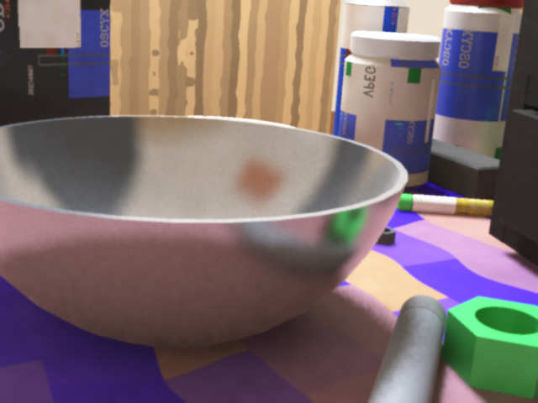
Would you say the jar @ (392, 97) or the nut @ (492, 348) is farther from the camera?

jar

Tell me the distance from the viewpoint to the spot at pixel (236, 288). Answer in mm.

231

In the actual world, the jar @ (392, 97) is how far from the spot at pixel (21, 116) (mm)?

248

